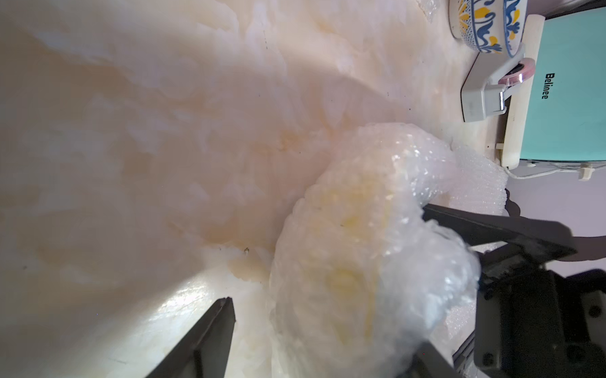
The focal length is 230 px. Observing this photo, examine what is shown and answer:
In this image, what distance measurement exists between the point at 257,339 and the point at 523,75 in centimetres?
41.7

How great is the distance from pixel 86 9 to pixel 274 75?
74mm

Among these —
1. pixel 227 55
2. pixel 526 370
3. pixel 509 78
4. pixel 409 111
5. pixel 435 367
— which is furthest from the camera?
pixel 509 78

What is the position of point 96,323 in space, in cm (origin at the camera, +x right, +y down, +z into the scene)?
(-7.7, 4.7, 8.4)

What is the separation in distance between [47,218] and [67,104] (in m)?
0.04

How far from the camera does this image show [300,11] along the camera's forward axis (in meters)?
0.13

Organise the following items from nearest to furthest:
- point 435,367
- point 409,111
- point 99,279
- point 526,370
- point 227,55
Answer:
point 435,367
point 99,279
point 227,55
point 526,370
point 409,111

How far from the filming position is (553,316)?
128 mm

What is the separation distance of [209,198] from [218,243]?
2.2 centimetres

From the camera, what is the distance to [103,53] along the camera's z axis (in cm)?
7.7

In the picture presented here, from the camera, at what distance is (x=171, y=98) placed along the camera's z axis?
91mm

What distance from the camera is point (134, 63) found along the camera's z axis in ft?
0.27

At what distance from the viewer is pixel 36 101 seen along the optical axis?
0.223ft

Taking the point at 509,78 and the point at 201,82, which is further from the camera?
the point at 509,78

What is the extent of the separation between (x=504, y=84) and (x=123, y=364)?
0.42 m

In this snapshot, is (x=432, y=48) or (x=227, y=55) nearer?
(x=227, y=55)

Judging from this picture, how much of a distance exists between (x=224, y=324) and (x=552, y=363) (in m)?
0.16

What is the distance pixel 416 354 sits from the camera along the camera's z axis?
0.215 feet

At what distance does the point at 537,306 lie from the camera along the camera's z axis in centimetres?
13.6

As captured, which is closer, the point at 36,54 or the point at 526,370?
the point at 36,54

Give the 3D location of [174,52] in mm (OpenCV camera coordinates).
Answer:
(-52, -52, 90)

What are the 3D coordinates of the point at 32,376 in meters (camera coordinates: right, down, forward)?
(-0.090, 0.059, 0.075)

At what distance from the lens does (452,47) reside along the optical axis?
272 mm
